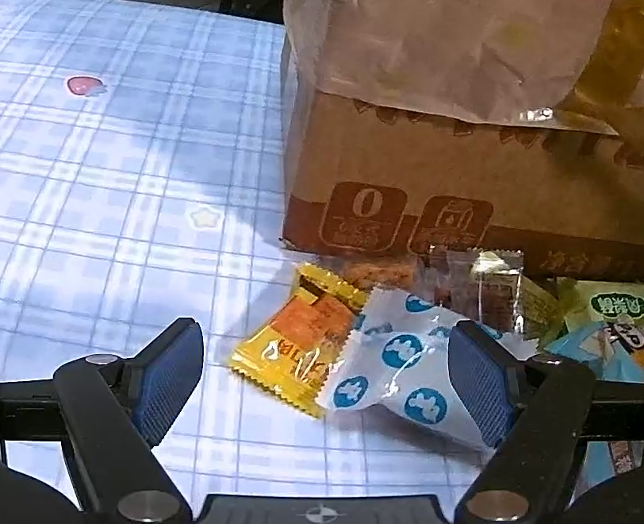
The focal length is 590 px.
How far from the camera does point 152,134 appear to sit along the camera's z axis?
1.121ft

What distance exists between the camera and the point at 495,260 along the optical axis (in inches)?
11.58

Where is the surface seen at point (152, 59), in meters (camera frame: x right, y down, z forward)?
(-0.123, -0.144, 0.400)

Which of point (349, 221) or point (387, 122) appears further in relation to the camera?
point (349, 221)

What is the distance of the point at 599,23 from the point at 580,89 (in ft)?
0.101

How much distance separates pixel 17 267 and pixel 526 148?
0.242 m

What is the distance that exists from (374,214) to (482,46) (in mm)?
97

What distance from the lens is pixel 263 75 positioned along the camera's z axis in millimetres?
416

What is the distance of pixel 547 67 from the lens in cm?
21.7

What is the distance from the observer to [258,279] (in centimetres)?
28.5

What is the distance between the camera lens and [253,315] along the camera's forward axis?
10.60 inches

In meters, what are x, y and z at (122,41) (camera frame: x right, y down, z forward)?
(-0.153, -0.164, 0.411)

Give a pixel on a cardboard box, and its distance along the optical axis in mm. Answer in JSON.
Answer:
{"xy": [504, 201], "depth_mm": 275}

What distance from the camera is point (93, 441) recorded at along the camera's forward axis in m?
0.075

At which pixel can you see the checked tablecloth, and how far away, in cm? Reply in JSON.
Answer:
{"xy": [3, 162], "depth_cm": 29.9}

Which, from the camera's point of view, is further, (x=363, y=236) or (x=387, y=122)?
(x=363, y=236)

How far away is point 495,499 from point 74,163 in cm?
30.5

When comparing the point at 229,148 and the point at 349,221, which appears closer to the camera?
the point at 349,221

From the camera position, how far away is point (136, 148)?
33.1 centimetres

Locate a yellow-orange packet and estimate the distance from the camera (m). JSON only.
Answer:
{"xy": [297, 344], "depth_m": 0.249}
